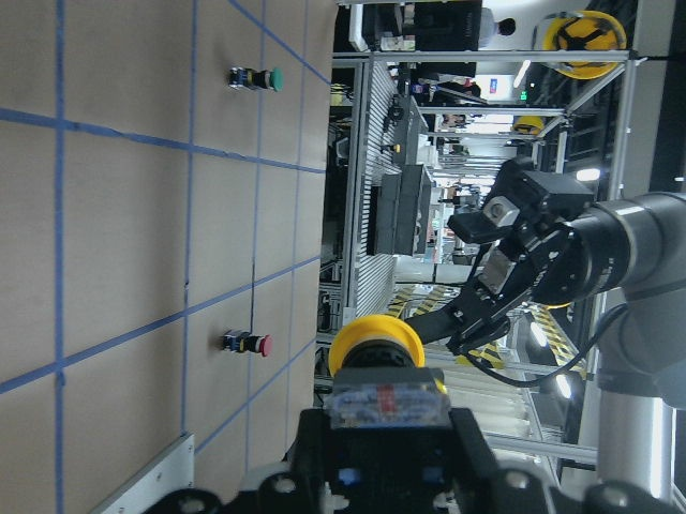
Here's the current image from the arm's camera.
camera to the point at 667,449 distance pls
In mm, please.
=> About 510 millimeters from the camera.
What depth would a depth sensor at the camera report for the point at 372,97 in mm?
=> Depth: 2001 millimeters.
Distance from camera: which is greater, the point at 114,401 or the point at 440,439?
=> The more distant is the point at 114,401.
Estimate depth: the point at 354,488. In mm, please.
=> Approximately 134 millimeters.
what is distance of the point at 14,470 to the camera
In mm, please.
=> Roughly 462 millimeters from the viewpoint.
